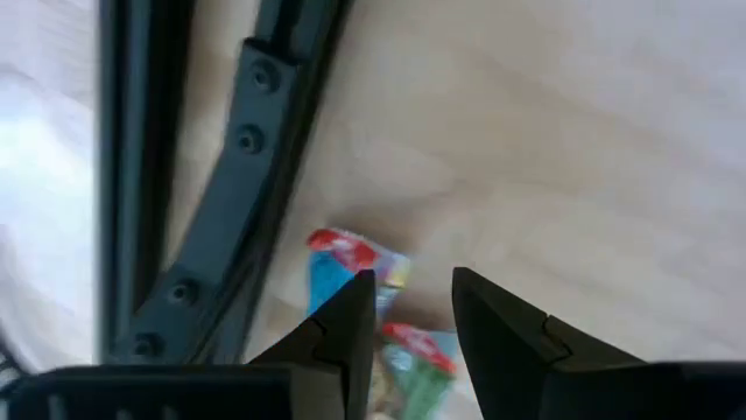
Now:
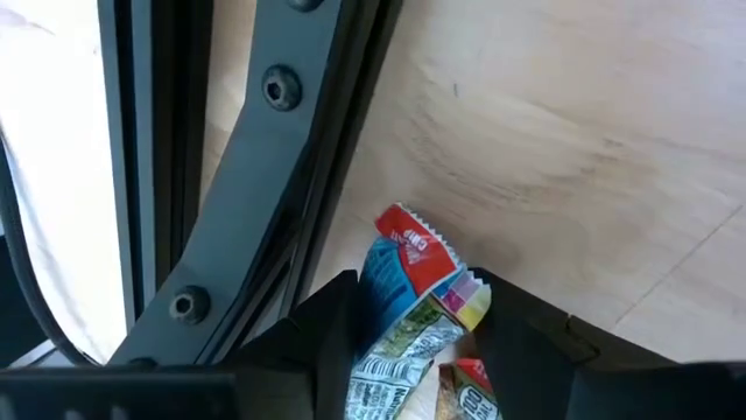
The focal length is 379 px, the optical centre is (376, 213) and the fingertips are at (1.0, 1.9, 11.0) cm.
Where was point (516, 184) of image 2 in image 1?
[411, 197]
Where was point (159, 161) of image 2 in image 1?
[147, 189]
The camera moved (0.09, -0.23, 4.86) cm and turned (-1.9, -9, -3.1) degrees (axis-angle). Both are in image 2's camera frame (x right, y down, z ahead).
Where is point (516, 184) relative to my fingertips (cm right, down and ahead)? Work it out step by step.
Same point in image 1: (411, 197)
Lens distortion: small
With the camera's turn undone = (411, 197) rotated by (1.9, 9, 3.1) degrees = (474, 187)
Parallax in x = 474 - 516 = -42 px
Pixels from centre = 474 - 376 = 98 px
Depth = (focal length × move right - pixels from centre × move ahead) / parallax = (379 × 0.09 - 98 × 4.86) / (-42) = (34.11 - 476.28) / (-42) = -442.17 / (-42) = 10.5 cm
Right of the camera = (x - centre x) × depth / focal length = (516 - 376) × 10.5 / 379 = 3.9 cm
Down from the camera = (y - centre y) × depth / focal length = (184 - 213) × 10.5 / 379 = -0.8 cm
Offset = (right, down, depth) - fingertips = (3.9, -0.8, 10.5) - (1.0, 1.9, 11.0) = (2.9, -2.7, -0.5) cm
Between the fingers? no
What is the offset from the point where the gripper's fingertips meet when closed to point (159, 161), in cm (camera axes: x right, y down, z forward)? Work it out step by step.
Same point in image 1: (147, 189)
Lens distortion: small
With the camera's turn undone = (147, 189) rotated by (1.9, 9, 3.1) degrees = (223, 169)
Parallax in x = 223 - 159 = 64 px
Pixels from centre = 223 - 376 = -153 px
Depth = (focal length × move right - pixels from centre × move ahead) / parallax = (379 × 0.09 - (-153) × 4.86) / 64 = (34.11 - (-743.58)) / 64 = 777.69 / 64 = 12.2 cm
Right of the camera = (x - centre x) × depth / focal length = (159 - 376) × 12.2 / 379 = -7.0 cm
Down from the camera = (y - centre y) × depth / focal length = (161 - 213) × 12.2 / 379 = -1.7 cm
Offset = (right, down, depth) - fingertips = (-7.0, -1.7, 12.2) - (1.0, 1.9, 11.0) = (-8.0, -3.6, 1.2) cm
Between the fingers? no
